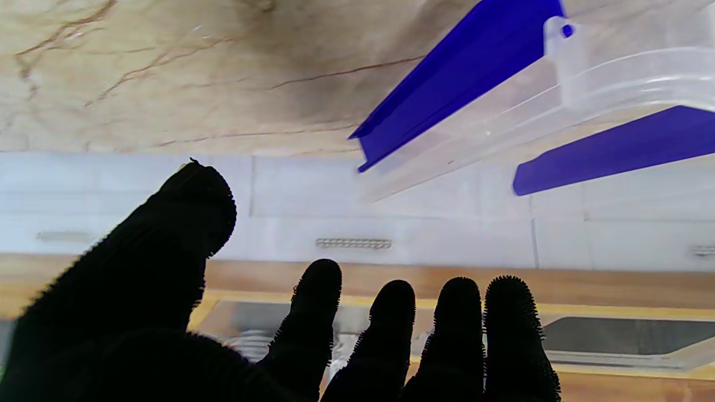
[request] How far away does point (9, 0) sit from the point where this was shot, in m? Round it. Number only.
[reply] 0.15
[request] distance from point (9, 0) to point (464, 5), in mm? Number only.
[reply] 209
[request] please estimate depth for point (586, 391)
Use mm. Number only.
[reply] 286
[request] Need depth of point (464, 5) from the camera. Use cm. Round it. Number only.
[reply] 15
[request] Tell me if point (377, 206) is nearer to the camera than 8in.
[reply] nope
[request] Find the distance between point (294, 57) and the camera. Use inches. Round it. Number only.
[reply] 8
